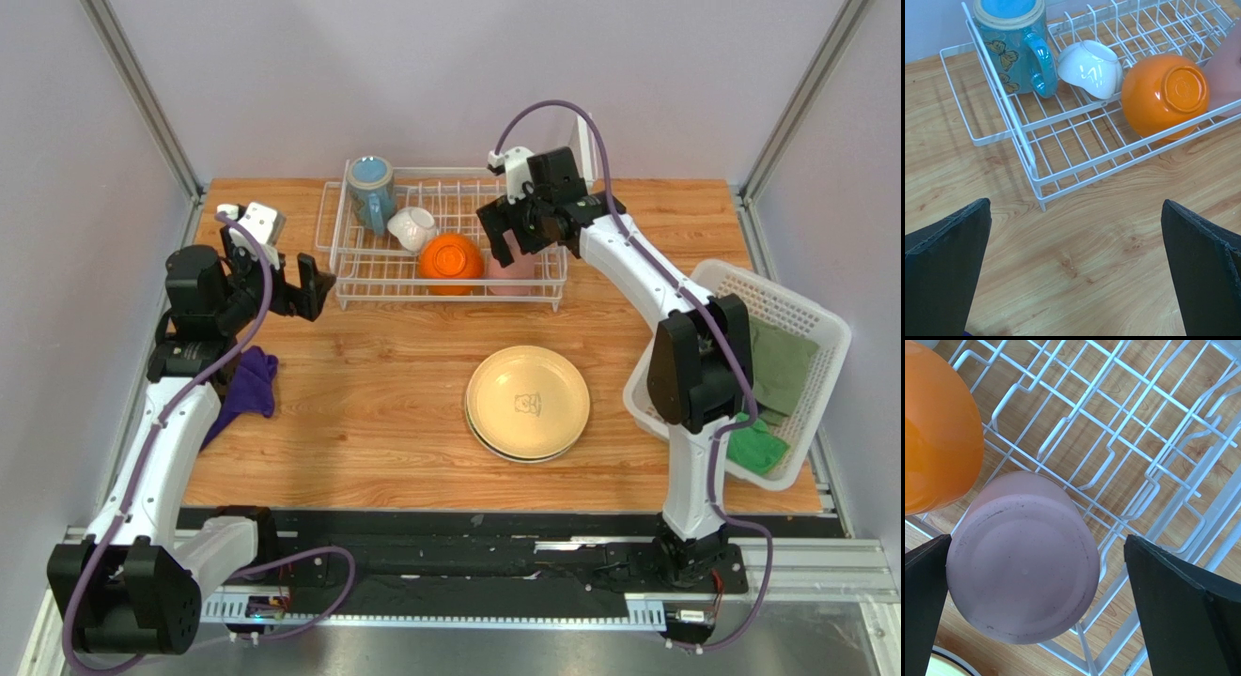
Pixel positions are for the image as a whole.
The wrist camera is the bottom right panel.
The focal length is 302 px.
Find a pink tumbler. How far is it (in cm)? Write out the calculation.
Pixel: (1022, 557)
Opposite edges: (963, 515), (1086, 610)
Apparent size = sqrt((1086 - 963)^2 + (610 - 515)^2) = 155 px
Physical size: about 6.1 cm
Distance = focal length * physical size / apparent size = 302 * 6.1 / 155 = 11.9 cm
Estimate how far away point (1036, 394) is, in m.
0.279
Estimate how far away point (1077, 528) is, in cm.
11.5
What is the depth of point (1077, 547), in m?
0.115
